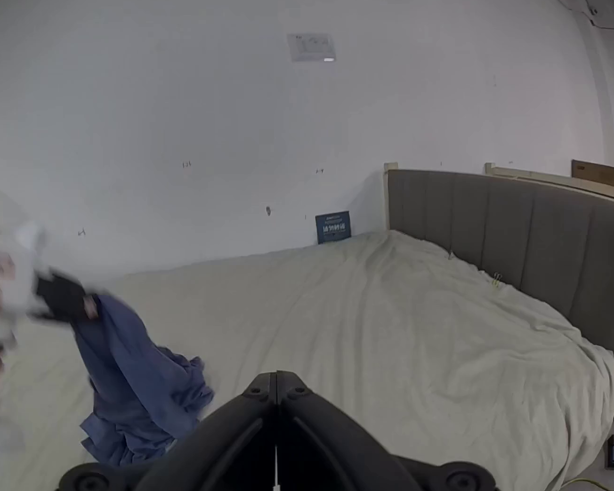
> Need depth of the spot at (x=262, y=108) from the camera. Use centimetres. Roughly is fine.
113 centimetres
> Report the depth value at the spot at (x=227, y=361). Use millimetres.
494 millimetres
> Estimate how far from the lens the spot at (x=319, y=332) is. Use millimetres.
571 millimetres
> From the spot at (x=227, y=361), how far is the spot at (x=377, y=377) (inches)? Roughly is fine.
12 inches
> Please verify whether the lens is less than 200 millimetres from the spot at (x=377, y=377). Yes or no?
No
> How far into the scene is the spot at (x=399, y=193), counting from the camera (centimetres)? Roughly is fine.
115 centimetres
